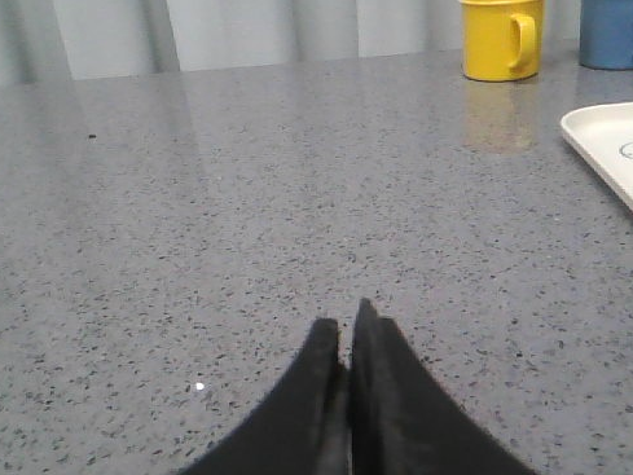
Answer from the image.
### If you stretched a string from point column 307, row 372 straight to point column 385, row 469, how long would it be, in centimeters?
2.4cm

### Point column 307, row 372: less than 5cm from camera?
Nope

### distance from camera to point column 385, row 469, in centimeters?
7.7cm

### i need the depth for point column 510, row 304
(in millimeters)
253mm

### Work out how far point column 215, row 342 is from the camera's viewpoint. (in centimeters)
25.5cm

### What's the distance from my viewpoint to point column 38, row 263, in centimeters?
33.6cm

